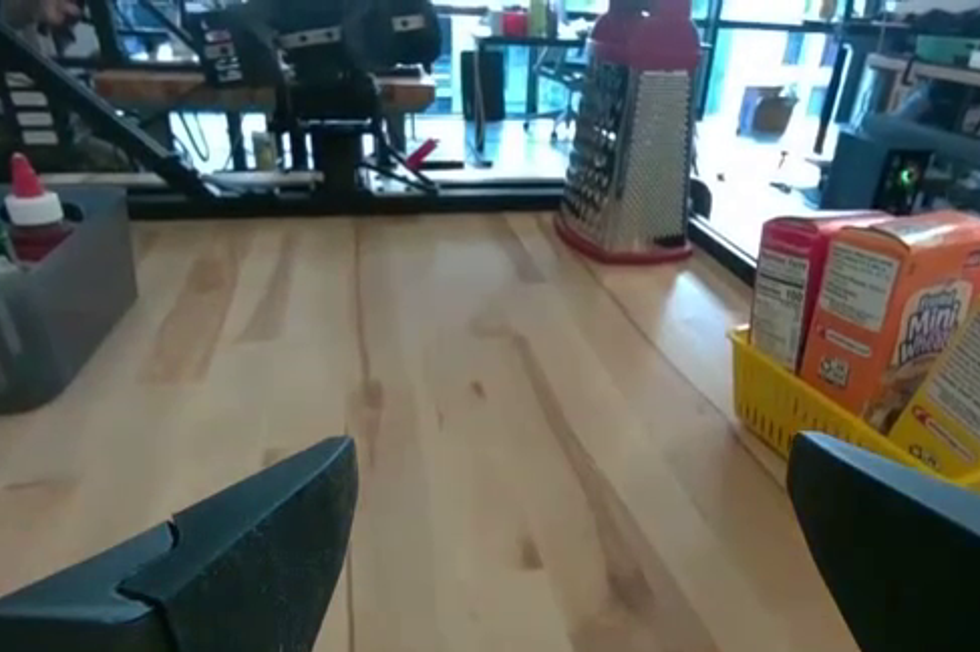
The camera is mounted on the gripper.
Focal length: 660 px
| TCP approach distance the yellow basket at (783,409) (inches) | 9.2 |
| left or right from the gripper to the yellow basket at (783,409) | right |
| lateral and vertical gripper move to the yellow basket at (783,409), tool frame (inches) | right 5.2; down 3.9 |
